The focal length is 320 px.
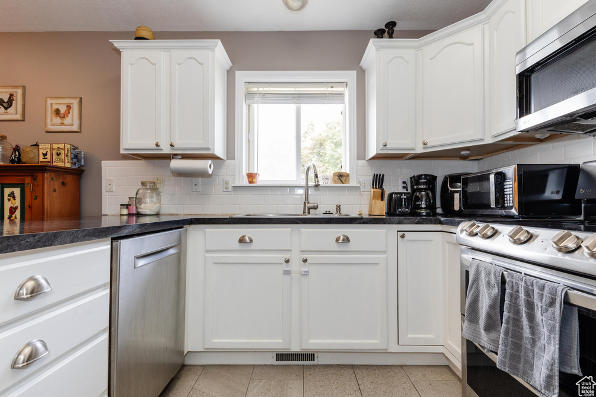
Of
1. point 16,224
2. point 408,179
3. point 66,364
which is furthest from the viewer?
point 408,179

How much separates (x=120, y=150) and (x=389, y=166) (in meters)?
2.22

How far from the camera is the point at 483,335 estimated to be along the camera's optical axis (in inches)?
46.7

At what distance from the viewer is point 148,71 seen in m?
2.30

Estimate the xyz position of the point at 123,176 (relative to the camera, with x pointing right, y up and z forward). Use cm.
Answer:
(-146, 18, 263)

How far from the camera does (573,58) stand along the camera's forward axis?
1257 mm

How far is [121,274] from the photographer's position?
1.17m

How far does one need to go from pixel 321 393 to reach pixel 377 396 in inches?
11.2

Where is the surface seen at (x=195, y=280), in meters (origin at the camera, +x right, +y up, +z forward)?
(-0.61, -0.49, 1.89)

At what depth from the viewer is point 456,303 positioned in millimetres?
1721

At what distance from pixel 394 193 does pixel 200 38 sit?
80.8 inches

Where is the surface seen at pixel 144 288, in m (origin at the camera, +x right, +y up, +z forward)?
(-0.65, -0.38, 1.35)

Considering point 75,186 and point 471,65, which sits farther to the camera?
point 75,186

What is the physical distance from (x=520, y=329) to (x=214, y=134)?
2.07 m

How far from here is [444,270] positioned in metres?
1.83

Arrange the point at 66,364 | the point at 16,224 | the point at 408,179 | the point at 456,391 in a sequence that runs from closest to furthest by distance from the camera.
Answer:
the point at 66,364 → the point at 16,224 → the point at 456,391 → the point at 408,179

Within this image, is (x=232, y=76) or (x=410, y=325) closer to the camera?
(x=410, y=325)

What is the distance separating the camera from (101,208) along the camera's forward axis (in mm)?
2638

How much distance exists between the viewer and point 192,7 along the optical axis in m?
2.38

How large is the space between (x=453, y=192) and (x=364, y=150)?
0.77 m

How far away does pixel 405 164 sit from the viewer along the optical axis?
2.58 m

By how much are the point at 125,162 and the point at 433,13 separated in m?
2.74

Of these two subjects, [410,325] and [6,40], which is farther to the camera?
[6,40]
